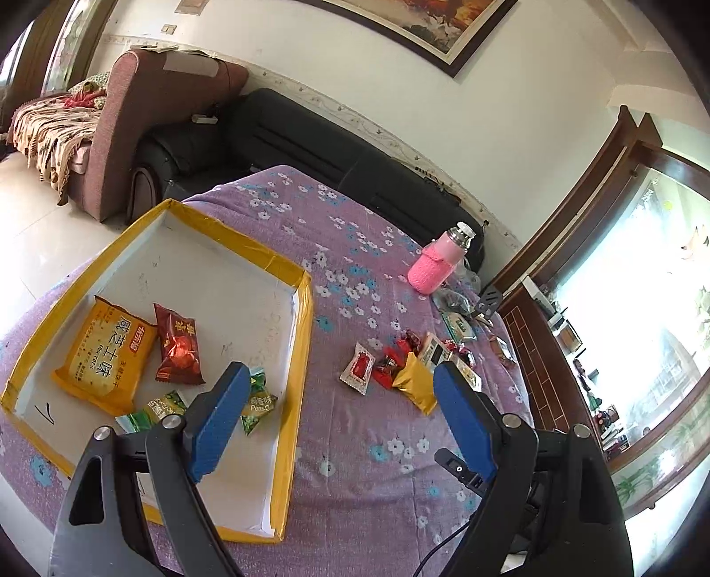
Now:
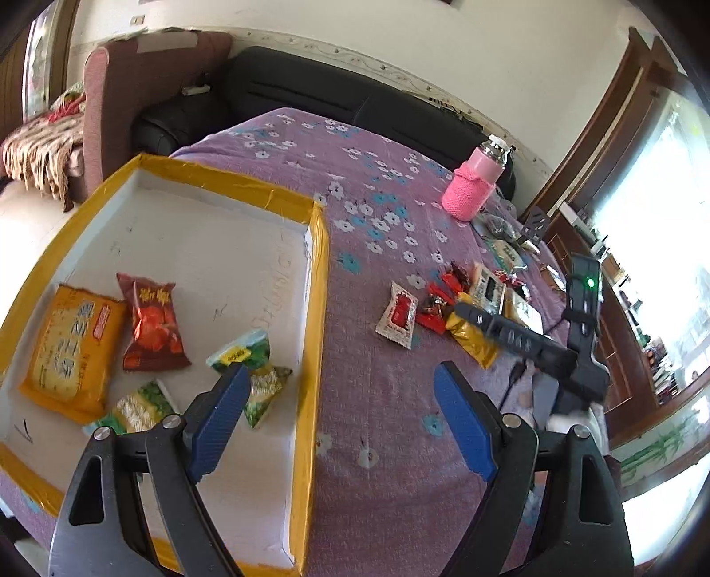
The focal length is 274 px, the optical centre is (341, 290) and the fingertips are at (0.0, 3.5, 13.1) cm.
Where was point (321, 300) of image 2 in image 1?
[304, 350]
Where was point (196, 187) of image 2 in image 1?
[212, 239]
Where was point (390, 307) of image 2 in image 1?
[352, 362]
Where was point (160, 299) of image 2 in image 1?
[189, 331]
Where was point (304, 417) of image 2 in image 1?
[286, 431]
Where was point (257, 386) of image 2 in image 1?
[255, 405]
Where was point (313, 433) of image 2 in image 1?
[295, 441]
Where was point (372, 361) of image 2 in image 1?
[335, 400]
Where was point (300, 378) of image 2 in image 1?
[283, 404]
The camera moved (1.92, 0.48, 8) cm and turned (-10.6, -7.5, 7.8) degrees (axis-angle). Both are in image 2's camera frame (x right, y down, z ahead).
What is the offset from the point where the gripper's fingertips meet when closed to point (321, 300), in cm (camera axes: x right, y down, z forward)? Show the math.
In image 1: (304, 350)
Lens distortion: small
With the camera's turn undone = (304, 350) rotated by (10.6, 7.5, -7.8) degrees = (345, 300)
Parallax in x = 345 - 321 = 24 px
Pixels from centre = 345 - 341 = 4 px
Depth = (focal length * move right - pixels from centre * move ahead) / parallax = (274 * 1.92 - 4 * 8) / 24 = (526.08 - 32) / 24 = 494.08 / 24 = 20.6 cm
Right of the camera = (x - centre x) * depth / focal length = (321 - 341) * 20.6 / 274 = -1.5 cm
Down from the camera = (y - centre y) * depth / focal length = (300 - 290) * 20.6 / 274 = 0.8 cm
Offset = (right, down, depth) - fingertips = (-1.5, 0.8, 20.6) - (0.0, 3.5, 13.1) = (-1.5, -2.7, 7.5) cm
Between the fingers? no
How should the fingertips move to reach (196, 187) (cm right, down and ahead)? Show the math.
In image 1: (212, 239)
Lens distortion: too large to triangulate
Depth ~ 25.1 cm
Right of the camera ~ -15.7 cm
Down from the camera ~ -11.2 cm
Offset = (right, down, depth) - fingertips = (-15.7, -11.2, 25.1) - (0.0, 3.5, 13.1) = (-15.7, -14.7, 12.0) cm
Between the fingers? no
